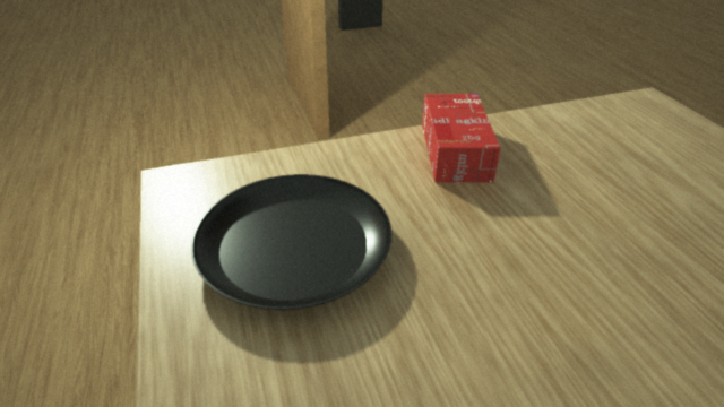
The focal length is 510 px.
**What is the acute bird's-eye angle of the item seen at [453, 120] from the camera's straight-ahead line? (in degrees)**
1

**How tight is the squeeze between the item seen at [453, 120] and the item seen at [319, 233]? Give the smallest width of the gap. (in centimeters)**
9.7

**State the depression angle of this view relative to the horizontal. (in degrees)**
38

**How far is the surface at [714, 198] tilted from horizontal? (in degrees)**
0

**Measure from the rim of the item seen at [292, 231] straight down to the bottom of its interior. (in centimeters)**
1.8

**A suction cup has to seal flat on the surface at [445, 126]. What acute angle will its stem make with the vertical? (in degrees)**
0

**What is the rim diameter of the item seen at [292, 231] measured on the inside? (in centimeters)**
19.8

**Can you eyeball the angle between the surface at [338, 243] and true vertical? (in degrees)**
90

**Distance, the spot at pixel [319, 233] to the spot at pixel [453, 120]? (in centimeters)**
23.6

